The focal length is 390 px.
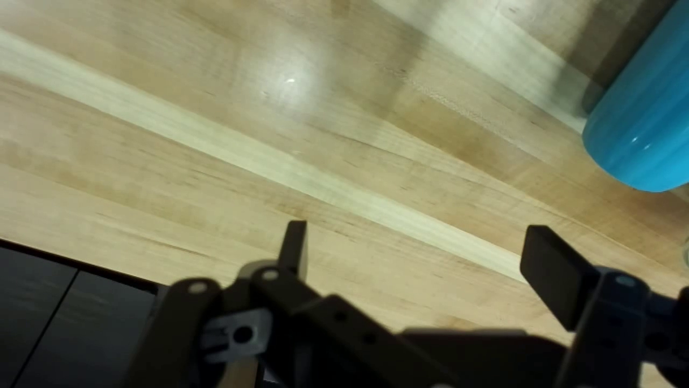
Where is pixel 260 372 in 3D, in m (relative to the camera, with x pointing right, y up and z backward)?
(-0.514, -1.087, -2.400)

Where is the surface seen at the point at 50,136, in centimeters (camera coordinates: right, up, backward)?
(-18.4, 3.6, -24.6)

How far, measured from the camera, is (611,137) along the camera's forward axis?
19.4 cm

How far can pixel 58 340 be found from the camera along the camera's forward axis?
2.139m

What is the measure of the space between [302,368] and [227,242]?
0.794 ft

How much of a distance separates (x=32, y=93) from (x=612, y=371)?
0.287 m

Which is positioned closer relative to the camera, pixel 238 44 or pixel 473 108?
pixel 238 44

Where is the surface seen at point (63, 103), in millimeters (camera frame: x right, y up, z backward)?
(-163, 52, -229)

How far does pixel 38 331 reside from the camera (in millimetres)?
2032

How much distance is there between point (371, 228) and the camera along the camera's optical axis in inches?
11.99

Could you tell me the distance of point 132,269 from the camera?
0.354 metres

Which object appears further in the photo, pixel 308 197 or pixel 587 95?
pixel 308 197

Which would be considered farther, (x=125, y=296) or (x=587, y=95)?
(x=125, y=296)

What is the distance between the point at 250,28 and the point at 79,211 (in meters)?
0.208

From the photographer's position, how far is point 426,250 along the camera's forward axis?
1.059 ft

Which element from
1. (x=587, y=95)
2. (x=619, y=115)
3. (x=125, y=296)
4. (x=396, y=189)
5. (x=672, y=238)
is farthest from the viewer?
(x=125, y=296)

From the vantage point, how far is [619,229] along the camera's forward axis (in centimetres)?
30.2

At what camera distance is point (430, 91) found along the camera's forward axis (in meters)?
0.219

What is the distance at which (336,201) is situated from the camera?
285mm

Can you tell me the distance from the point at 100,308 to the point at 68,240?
234.3 centimetres

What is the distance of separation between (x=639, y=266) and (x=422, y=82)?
26.8cm

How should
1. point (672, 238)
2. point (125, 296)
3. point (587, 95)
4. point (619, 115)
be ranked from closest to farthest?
point (619, 115), point (587, 95), point (672, 238), point (125, 296)

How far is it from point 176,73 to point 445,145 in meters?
0.161
